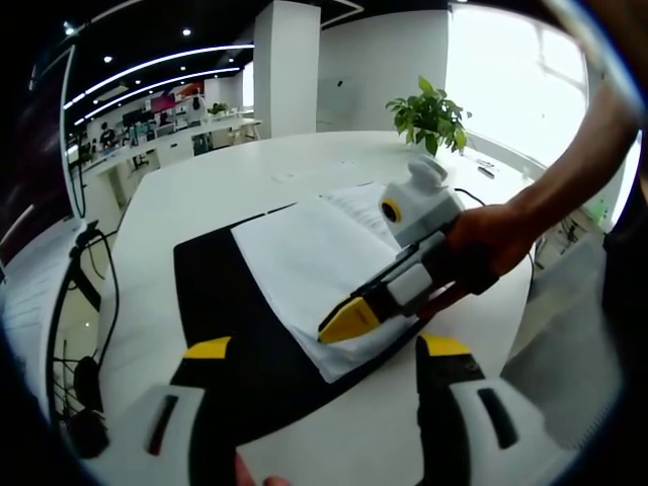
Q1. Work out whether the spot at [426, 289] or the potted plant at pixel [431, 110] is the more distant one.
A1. potted plant at pixel [431, 110]

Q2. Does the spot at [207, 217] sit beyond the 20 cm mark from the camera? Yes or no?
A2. yes

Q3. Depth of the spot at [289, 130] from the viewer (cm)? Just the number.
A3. 265.1

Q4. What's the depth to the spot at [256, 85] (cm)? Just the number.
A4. 231.1

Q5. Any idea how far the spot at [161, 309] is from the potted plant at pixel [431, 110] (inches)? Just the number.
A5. 42.5

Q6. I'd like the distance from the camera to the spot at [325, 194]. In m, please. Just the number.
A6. 0.436

